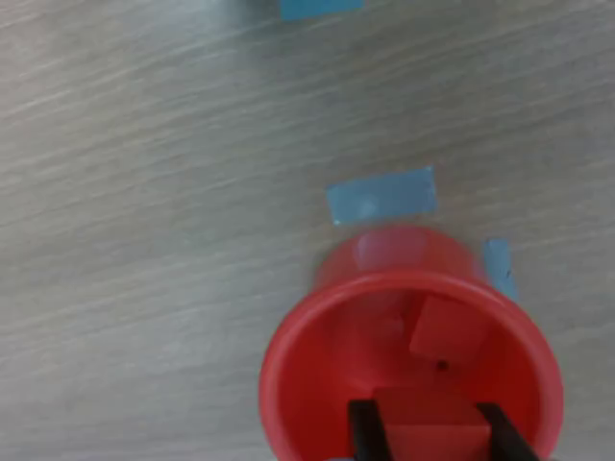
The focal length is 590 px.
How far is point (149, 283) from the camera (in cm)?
27.1
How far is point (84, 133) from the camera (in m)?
0.251
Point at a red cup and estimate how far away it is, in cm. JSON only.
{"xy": [402, 311], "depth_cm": 25.3}
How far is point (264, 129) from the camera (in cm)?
24.1
